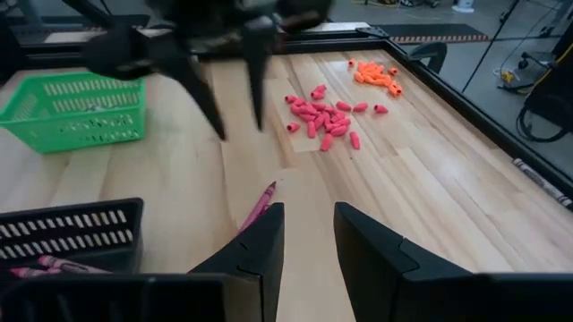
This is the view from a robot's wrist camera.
Let me know how far beyond the spot at <556, 258> the spot at <176, 138> sits along the viewing direction.
(A) 0.11 m
(B) 0.06 m
(A) 0.11 m
Let me know the depth of the spot at <533, 243>.
(A) 0.20 m
(B) 0.30 m
(B) 0.30 m
Along the optical axis, what's the offset from the spot at <316, 289> to the spot at <495, 167>?
(A) 0.19 m
(B) 0.09 m
(C) 0.13 m
(D) 0.28 m
(C) 0.13 m
Which is nearest the camera out of the spot at <412, 212> and the spot at <197, 129>?
(A) the spot at <197, 129>
(B) the spot at <412, 212>
(B) the spot at <412, 212>
What is the distance between the spot at <495, 167> and the spot at <176, 138>, measured point to point?
(A) 0.43 m
(B) 0.11 m
(C) 0.86 m
(D) 0.21 m
(A) 0.43 m
